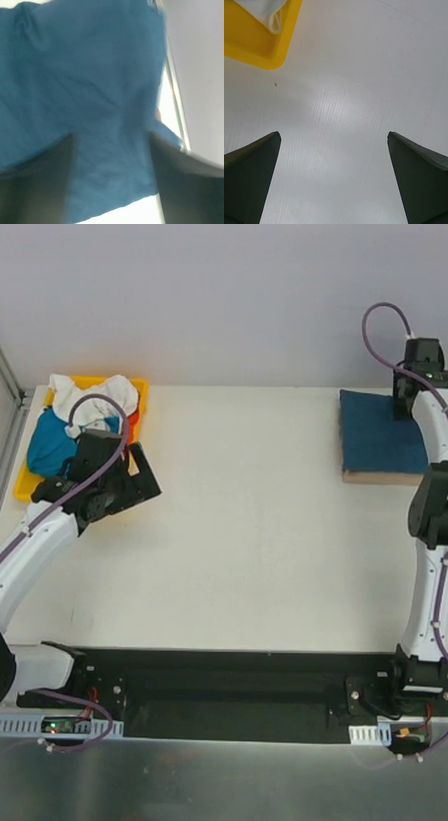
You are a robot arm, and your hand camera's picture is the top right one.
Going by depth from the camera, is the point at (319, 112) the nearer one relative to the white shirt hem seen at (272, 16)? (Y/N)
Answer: N
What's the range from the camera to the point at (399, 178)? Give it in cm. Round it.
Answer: approximately 12 centimeters
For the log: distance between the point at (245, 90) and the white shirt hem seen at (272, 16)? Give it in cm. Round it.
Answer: approximately 11 centimeters
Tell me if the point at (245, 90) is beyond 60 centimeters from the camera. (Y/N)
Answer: N
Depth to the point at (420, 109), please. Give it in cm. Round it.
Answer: approximately 36 centimeters
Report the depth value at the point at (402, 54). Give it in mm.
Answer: approximately 322 millimeters
